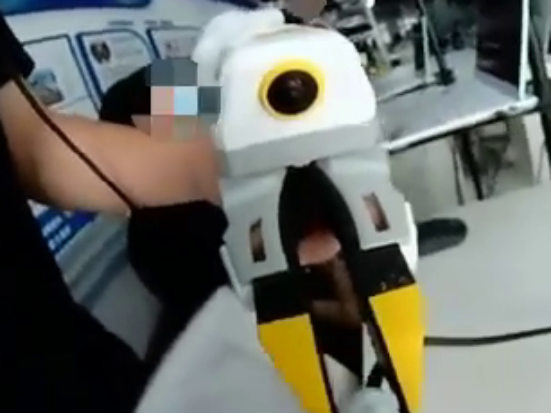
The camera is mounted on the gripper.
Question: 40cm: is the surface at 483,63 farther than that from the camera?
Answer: yes

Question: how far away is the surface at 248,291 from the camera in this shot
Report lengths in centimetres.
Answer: Maybe 15.5cm.

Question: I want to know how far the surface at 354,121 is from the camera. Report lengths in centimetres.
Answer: Roughly 17.2cm.

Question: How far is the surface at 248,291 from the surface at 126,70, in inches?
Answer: I'd say 89.7in.

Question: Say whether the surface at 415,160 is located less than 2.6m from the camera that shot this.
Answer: yes

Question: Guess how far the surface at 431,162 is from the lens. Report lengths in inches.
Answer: Roughly 69.0in.

